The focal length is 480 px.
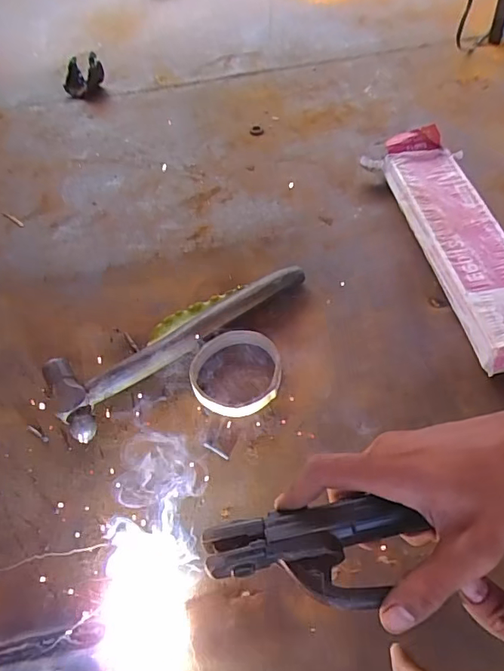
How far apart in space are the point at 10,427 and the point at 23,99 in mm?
618

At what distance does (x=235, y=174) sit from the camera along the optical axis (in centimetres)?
65.9

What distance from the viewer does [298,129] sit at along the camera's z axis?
27.84 inches

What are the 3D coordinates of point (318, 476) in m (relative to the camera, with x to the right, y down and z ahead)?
(0.039, 0.084, 0.284)

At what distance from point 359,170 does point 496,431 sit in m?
0.462

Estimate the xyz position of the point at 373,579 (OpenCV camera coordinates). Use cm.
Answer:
(9.2, 18.4, 36.1)

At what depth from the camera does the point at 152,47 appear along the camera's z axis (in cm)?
90.1

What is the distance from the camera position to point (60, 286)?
0.550 metres

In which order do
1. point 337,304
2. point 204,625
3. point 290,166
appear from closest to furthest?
point 204,625 → point 337,304 → point 290,166

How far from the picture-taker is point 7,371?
0.493 m

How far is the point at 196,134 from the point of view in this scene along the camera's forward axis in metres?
0.721

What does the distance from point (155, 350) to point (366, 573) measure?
26.9cm

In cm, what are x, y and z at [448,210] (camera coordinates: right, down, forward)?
(22.1, -14.0, 53.8)

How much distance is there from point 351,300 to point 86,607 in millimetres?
370

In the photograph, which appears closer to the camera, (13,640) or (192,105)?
(13,640)

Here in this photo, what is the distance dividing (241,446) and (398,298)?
235 mm

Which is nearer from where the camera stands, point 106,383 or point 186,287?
point 106,383

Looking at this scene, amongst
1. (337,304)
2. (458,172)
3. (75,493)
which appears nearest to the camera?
(75,493)

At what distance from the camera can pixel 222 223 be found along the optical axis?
23.79 inches

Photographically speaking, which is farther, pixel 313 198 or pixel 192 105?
pixel 192 105

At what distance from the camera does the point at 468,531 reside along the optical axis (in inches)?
9.67

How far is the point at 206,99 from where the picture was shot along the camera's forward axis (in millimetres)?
772

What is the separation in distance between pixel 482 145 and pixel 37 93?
716mm
